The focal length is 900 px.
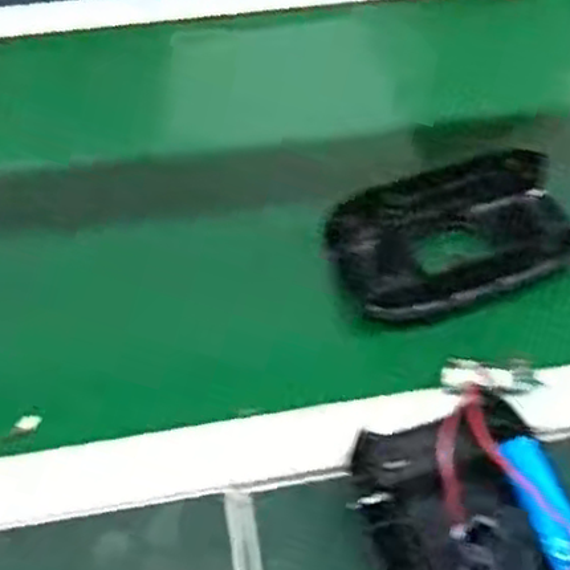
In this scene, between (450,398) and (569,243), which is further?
(569,243)

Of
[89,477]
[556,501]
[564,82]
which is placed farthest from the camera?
[564,82]

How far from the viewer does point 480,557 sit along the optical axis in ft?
1.33

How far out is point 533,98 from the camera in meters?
1.02

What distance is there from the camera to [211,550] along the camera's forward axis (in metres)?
0.44

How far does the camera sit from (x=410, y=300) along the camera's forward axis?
1.721ft

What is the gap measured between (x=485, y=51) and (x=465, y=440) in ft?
2.26

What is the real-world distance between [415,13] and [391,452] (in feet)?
2.28

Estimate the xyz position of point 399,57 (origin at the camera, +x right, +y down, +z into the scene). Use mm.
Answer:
(134, -263, 1042)

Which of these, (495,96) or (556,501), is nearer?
(556,501)

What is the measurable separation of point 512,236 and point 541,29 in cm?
53.4

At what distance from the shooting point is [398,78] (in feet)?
3.46

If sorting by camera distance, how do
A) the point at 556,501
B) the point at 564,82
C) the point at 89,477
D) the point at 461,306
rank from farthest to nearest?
the point at 564,82 > the point at 461,306 > the point at 89,477 > the point at 556,501

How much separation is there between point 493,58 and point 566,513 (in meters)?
0.72

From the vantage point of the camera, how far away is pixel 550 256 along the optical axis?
0.54 m

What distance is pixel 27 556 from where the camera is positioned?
1.446 ft

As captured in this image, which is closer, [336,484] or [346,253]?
[336,484]

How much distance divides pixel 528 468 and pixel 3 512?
0.26 metres

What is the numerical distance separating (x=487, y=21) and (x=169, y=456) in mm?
702

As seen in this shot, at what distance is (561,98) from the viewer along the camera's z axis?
3.297 feet

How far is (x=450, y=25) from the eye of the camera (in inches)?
39.47

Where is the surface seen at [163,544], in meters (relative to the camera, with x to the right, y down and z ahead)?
(-0.060, 0.129, 0.445)

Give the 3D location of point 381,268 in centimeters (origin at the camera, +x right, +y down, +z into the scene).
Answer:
(5.8, -1.0, 53.7)
